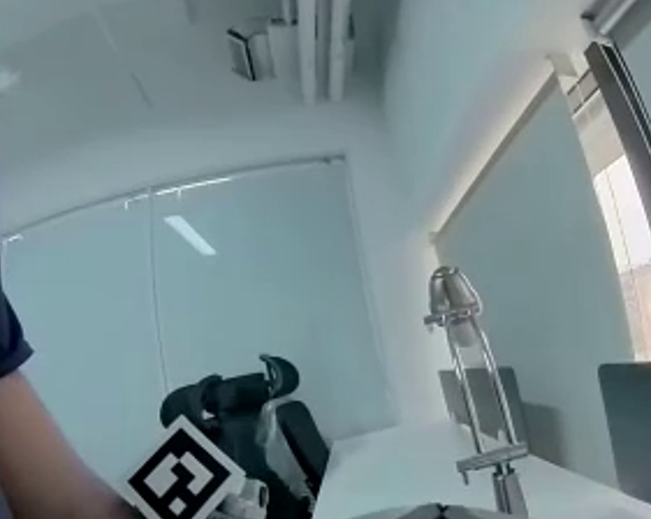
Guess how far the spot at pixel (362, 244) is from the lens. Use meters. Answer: 2.08 m
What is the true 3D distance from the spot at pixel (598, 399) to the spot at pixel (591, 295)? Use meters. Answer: 0.26 m
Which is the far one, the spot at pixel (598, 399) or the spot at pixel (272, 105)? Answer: The spot at pixel (272, 105)
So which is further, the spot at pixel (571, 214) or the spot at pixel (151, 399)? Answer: The spot at pixel (151, 399)
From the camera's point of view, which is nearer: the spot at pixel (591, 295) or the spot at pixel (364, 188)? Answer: The spot at pixel (591, 295)
